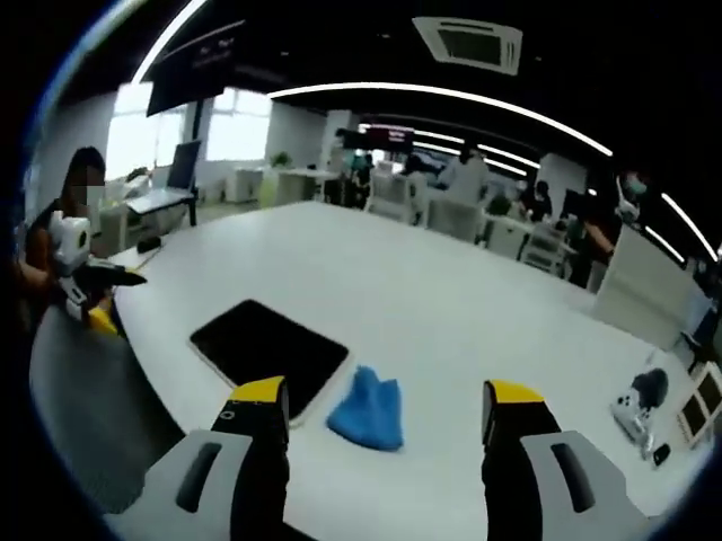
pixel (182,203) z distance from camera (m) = 0.70
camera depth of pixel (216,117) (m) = 3.32
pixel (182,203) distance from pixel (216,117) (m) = 4.68
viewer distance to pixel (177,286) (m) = 0.39
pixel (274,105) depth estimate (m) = 4.33
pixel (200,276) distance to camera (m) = 0.44
